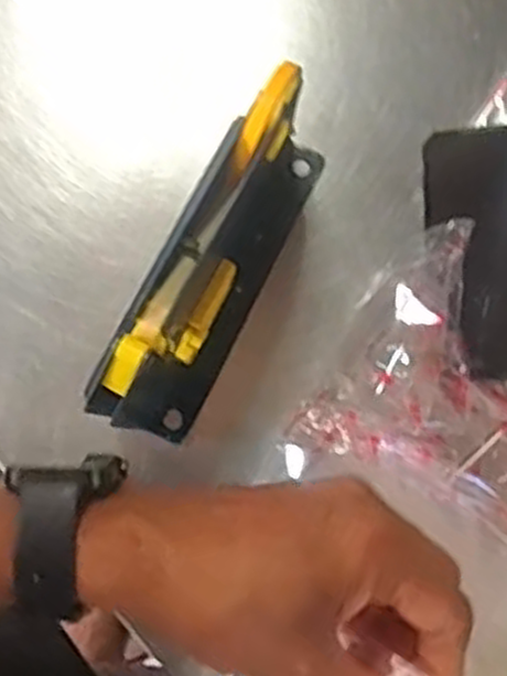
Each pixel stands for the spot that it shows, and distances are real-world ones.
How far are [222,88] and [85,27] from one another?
106mm

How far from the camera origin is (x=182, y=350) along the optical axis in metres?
0.510

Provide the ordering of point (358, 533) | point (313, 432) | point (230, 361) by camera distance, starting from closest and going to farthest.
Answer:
1. point (358, 533)
2. point (313, 432)
3. point (230, 361)

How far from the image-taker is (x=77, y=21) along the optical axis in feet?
1.922

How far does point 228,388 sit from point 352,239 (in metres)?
0.129

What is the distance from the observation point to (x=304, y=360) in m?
0.560

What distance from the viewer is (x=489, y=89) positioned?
1.906 feet

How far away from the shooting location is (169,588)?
0.993 ft

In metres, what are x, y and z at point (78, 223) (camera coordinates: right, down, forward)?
(-0.119, -0.078, 0.576)

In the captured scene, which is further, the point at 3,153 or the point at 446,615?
the point at 3,153

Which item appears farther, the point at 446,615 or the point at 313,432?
the point at 313,432

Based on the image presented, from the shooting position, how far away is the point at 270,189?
0.576 metres

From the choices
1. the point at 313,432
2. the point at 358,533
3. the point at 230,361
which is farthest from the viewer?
the point at 230,361

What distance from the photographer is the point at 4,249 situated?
56.9cm

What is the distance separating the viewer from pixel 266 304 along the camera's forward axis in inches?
22.28

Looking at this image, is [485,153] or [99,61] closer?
[485,153]

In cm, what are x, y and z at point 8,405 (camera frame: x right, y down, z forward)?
(-15.8, 4.3, 55.8)

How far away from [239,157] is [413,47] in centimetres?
22.1

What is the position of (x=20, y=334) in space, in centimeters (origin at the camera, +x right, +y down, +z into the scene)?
(-15.4, -0.2, 56.6)

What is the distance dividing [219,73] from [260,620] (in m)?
0.399

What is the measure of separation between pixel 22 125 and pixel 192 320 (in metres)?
0.196

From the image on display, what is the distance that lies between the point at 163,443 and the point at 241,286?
0.113 m

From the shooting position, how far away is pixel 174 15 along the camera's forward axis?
0.590m
